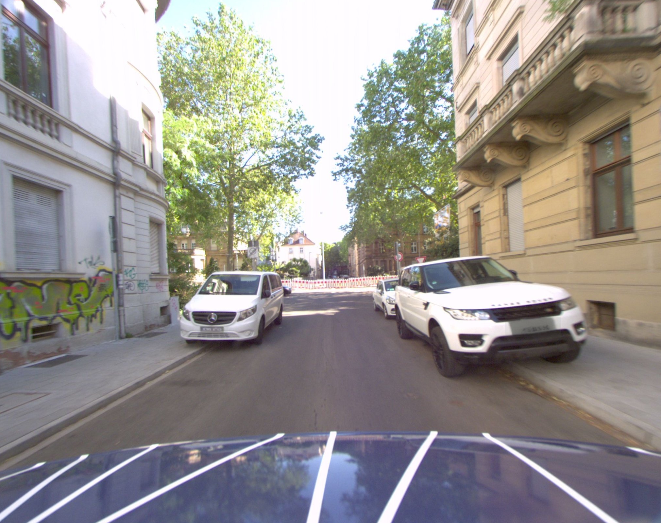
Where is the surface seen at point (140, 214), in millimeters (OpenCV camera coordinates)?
(-5870, -1415, 9411)

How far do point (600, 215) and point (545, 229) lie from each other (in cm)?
118

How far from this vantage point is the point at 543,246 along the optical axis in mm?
7312

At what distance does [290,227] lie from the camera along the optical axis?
47416mm

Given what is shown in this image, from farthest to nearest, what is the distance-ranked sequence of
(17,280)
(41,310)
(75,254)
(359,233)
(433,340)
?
(359,233), (75,254), (41,310), (17,280), (433,340)

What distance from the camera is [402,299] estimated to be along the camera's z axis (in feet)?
21.6

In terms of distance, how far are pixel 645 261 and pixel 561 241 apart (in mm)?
1887

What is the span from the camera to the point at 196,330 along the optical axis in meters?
6.56

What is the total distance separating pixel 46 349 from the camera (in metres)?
6.04

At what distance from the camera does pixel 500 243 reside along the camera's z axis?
9.26 metres

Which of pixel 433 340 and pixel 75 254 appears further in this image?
pixel 75 254

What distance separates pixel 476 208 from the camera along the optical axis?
37.8 feet

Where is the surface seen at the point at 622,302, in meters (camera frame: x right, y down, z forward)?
(5.16, 0.74, 5.15)

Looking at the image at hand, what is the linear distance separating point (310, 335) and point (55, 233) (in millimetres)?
6466

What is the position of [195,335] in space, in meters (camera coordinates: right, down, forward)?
(-3.00, 1.67, 6.55)

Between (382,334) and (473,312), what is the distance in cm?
506

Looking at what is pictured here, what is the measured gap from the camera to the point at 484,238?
10879 mm

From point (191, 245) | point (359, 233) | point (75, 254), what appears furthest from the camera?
point (191, 245)

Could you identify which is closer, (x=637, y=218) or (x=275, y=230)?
(x=637, y=218)

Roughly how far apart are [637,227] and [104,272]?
1147 cm

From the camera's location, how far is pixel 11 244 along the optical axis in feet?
19.0

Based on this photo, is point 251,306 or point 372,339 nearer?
point 251,306

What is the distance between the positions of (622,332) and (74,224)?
11.4 meters
